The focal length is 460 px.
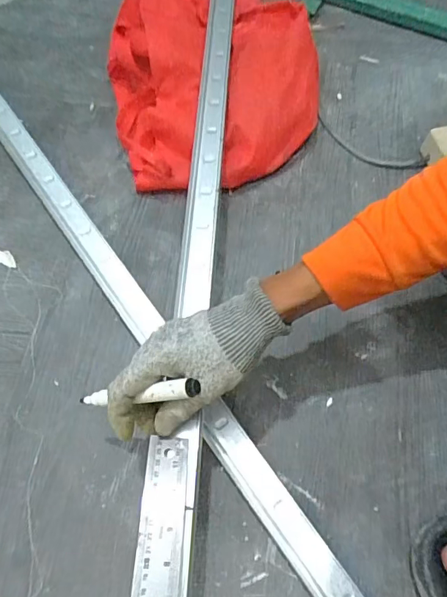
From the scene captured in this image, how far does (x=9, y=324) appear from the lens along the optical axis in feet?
1.88

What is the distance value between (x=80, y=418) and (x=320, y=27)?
30.22 inches

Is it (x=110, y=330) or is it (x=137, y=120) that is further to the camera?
(x=137, y=120)

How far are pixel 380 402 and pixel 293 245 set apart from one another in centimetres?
23.7

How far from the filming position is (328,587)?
41.7cm

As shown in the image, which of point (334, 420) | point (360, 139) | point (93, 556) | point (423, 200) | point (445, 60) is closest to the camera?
point (423, 200)

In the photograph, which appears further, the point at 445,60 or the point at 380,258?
the point at 445,60

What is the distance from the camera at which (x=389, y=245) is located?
38.2 centimetres

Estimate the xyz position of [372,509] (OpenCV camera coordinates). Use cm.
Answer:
(15.7, 22.3, 46.5)

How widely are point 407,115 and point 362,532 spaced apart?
62.3 cm

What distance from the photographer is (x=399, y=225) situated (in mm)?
383

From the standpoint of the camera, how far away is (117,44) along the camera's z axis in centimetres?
74.8

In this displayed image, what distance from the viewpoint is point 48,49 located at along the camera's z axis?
0.81 meters

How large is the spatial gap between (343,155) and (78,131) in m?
0.41

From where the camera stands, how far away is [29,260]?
0.61m

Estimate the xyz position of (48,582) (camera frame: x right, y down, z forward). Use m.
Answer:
(-0.170, 0.278, 0.448)

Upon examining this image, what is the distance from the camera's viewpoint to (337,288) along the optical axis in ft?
1.29

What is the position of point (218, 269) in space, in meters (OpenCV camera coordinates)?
(-0.005, -0.037, 0.599)

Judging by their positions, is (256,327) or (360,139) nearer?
(256,327)

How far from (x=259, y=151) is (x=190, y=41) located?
24.5 centimetres

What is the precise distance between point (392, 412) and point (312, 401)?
3.67 inches

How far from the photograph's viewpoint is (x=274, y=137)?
638 mm

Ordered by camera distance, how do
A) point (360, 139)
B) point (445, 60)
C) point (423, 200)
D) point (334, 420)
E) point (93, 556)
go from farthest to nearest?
1. point (445, 60)
2. point (360, 139)
3. point (334, 420)
4. point (93, 556)
5. point (423, 200)
